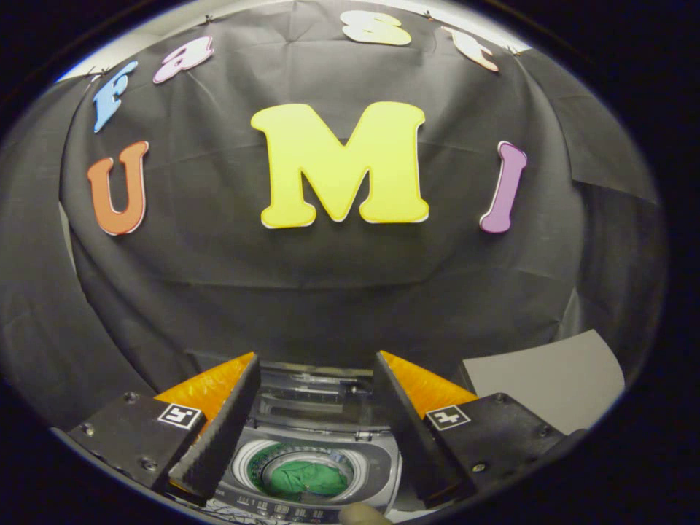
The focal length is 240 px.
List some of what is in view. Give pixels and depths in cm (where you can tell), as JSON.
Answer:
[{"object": "small toy-sized washing machine", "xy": [375, 461]}, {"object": "clear lid", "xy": [316, 397]}, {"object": "black cloth wall", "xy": [316, 292], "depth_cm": 59.0}]

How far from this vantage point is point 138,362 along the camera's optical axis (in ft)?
2.104

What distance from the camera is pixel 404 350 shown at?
28.64 inches

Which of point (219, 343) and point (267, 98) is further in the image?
point (219, 343)

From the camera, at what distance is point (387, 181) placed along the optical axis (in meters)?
0.468

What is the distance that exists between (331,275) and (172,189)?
0.480m

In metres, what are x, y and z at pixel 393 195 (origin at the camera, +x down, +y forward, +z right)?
(-0.162, 0.480, 0.093)

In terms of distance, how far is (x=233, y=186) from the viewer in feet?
1.504

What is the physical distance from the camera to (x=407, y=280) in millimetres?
604

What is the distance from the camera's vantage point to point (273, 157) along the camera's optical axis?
43.2 cm

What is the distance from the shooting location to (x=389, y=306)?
25.22 inches

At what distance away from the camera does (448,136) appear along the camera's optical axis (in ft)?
1.449

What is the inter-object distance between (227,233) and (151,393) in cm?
103.5

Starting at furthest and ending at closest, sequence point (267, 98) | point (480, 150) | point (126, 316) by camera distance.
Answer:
point (126, 316) → point (480, 150) → point (267, 98)

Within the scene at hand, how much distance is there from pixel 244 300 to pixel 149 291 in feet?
1.178

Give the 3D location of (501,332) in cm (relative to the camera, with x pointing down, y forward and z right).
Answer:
(28.5, 72.3, 57.1)

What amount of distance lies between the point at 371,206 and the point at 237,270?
36.5 cm

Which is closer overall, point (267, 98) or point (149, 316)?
point (267, 98)
